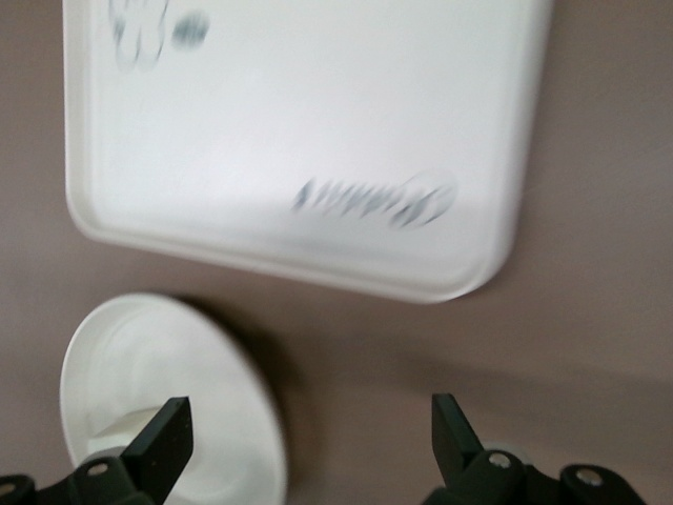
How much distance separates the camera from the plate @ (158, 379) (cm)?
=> 29
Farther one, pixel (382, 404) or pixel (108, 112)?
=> pixel (108, 112)
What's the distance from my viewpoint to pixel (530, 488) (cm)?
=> 10
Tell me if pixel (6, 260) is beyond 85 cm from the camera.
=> no
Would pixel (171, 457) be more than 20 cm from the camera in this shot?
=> no
